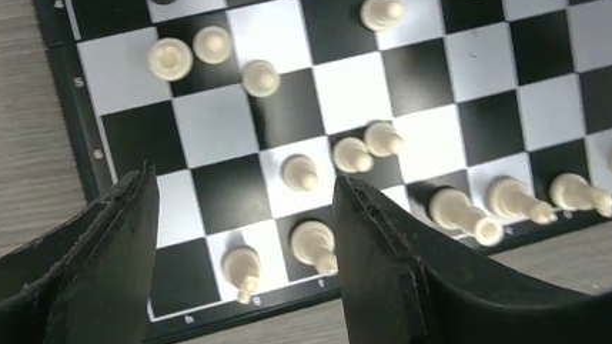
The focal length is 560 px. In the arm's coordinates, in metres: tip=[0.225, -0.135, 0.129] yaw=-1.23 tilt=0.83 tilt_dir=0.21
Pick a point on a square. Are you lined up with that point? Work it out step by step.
Square: pixel (213, 117)
Spot straight below the gripper: (219, 150)
Gap right in the picture ≈ -0.003 m
Gap up in the picture ≈ 0.015 m
Picture right, in the arm's axes = (cos(yaw), sin(yaw)) = (cos(-1.23), sin(-1.23)) = (0.334, -0.942)
Picture up, in the arm's axes = (-sin(yaw), cos(yaw)) = (0.942, 0.334)
Move = gap right × picture right + gap up × picture up = -0.003 × (0.334, -0.942) + 0.015 × (0.942, 0.334) = (0.013, 0.008) m
Goal = tip + move = (0.225, -0.135) + (0.013, 0.008) = (0.238, -0.127) m
Distance to move = √(0.013² + 0.008²) = 0.015 m
Lined up (within 0.02 m)? 0.015 < 0.02, so yes
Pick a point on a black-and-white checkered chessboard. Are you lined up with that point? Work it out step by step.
Black-and-white checkered chessboard: pixel (521, 82)
Spot straight below the gripper: (219, 150)
Gap right in the picture ≈ 0.140 m
Gap up in the picture ≈ 0.030 m
Picture right, in the arm's axes = (cos(yaw), sin(yaw)) = (cos(-1.23), sin(-1.23)) = (0.334, -0.942)
Picture up, in the arm's axes = (-sin(yaw), cos(yaw)) = (0.942, 0.334)
Move = gap right × picture right + gap up × picture up = 0.140 × (0.334, -0.942) + 0.030 × (0.942, 0.334) = (0.075, -0.122) m
Goal = tip + move = (0.225, -0.135) + (0.075, -0.122) = (0.300, -0.257) m
Distance to move = √(0.075² + (-0.122)²) = 0.143 m
Lined up (within 0.02 m)? 0.143 ≥ 0.02, so no
